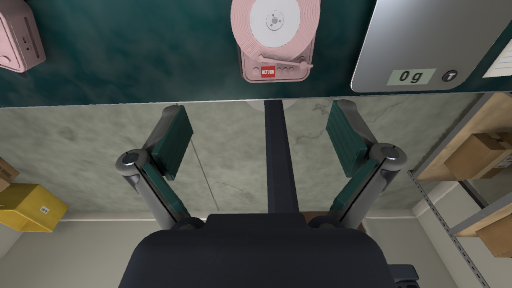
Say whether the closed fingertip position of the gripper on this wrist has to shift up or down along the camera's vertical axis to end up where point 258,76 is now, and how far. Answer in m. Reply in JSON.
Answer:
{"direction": "up", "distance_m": 0.069}

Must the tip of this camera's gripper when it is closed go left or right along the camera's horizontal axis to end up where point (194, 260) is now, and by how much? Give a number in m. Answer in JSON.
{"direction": "left", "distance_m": 0.017}

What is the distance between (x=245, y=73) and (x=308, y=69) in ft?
0.262

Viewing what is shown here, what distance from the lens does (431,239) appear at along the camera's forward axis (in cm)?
194.5

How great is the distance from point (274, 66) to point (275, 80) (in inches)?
0.74

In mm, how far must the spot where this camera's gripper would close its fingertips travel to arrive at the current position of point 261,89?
201

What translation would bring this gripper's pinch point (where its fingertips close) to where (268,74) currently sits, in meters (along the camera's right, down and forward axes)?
(0.015, -0.071, 0.115)

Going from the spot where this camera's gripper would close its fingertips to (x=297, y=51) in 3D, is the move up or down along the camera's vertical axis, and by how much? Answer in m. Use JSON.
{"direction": "up", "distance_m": 0.087}

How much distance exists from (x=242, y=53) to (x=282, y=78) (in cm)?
6.0

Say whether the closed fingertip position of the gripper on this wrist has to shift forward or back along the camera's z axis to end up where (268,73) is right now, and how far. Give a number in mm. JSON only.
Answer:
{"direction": "forward", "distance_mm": 115}

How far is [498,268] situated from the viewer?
138.8 cm

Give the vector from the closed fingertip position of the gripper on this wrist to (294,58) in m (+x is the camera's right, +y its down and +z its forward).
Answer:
(0.045, -0.085, 0.101)

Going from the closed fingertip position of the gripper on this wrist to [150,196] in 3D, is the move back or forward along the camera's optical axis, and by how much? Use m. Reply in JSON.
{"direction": "back", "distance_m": 0.048}

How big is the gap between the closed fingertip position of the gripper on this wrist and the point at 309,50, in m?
0.147

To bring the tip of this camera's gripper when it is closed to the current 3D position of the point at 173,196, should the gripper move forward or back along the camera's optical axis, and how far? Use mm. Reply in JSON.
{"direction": "back", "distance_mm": 56}

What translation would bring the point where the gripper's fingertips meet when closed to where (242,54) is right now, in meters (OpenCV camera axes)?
(-0.018, -0.088, 0.098)

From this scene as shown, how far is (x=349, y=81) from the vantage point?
31.1cm

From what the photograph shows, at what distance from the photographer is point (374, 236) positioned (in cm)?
200.6

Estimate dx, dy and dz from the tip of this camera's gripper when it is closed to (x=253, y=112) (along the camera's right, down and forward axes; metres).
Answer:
(-0.018, -0.188, 1.144)

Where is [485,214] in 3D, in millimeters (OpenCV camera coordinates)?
(1309, 402, 1109)
